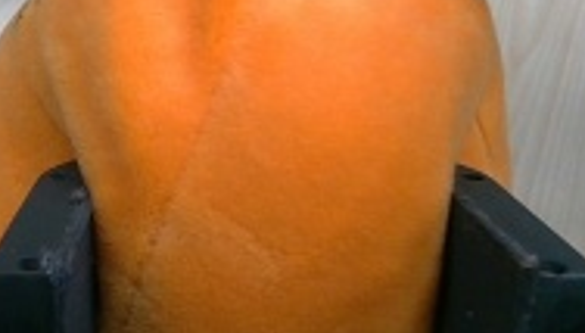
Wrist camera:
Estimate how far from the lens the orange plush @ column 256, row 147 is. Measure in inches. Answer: Around 3.0in.
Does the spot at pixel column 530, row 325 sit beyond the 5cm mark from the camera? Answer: Yes.
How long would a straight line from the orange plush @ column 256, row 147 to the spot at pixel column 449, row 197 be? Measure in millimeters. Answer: It comes to 29mm.
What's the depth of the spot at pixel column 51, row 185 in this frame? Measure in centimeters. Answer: It's 8.5cm away.
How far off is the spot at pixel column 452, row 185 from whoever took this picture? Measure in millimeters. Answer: Its depth is about 94mm.
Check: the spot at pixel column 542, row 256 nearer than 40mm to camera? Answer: No.
